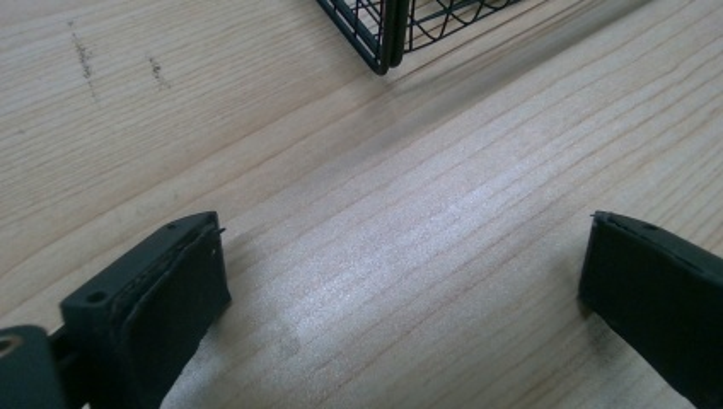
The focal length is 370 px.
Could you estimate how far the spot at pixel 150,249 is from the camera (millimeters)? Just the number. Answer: 66
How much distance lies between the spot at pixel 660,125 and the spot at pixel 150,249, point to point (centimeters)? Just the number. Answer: 14.6
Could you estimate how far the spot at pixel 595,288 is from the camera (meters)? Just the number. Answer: 0.083
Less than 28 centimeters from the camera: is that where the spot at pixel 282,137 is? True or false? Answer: true
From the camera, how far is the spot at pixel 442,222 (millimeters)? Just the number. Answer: 104
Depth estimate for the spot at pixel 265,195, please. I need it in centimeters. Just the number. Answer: 10.8
